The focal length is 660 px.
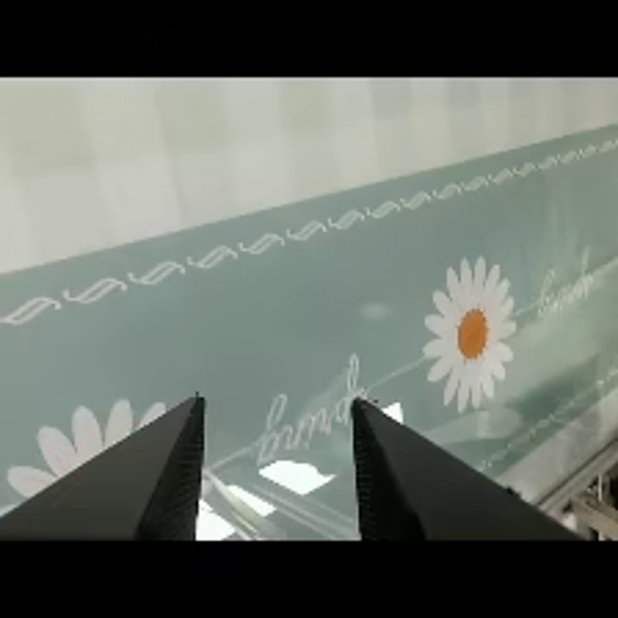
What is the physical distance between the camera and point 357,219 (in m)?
0.432

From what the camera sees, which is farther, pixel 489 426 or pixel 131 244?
pixel 489 426

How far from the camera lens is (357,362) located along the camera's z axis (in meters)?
0.446

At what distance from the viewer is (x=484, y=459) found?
21.77 inches

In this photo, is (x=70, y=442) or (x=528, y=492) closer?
(x=70, y=442)

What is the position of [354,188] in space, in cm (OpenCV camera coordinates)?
(4.3, -8.4, 42.7)

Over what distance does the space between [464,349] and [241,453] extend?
0.721 feet

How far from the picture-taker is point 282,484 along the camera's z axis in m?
0.412

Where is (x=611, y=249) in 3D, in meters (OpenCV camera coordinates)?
(0.322, -0.070, 0.659)

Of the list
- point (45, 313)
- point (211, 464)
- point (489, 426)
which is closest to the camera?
point (45, 313)

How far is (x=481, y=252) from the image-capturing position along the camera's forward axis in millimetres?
523

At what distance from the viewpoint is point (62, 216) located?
12.16 inches

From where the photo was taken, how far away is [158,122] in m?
0.336

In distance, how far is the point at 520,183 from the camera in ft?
1.794

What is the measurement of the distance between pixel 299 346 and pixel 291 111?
140 mm

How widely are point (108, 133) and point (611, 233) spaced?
20.76 inches

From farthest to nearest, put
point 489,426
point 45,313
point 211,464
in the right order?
point 489,426 > point 211,464 > point 45,313

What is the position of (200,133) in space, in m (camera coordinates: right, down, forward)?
(-0.047, -0.099, 0.351)

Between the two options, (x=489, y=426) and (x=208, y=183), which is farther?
(x=489, y=426)

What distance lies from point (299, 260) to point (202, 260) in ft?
0.226

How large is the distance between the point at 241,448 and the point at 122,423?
0.080 metres

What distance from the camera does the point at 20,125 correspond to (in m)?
0.294

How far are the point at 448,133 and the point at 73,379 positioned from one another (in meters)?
0.318
